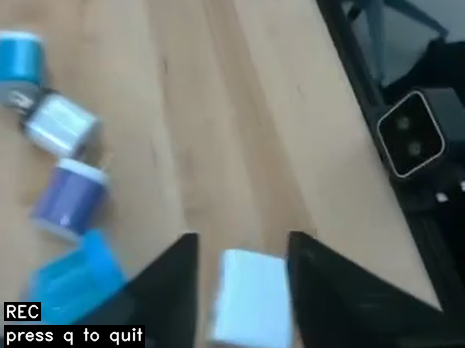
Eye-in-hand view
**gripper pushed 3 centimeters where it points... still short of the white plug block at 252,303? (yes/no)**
yes

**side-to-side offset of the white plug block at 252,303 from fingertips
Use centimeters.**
1.1 centimeters right

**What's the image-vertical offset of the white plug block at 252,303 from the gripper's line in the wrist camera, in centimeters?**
7.3 centimeters down

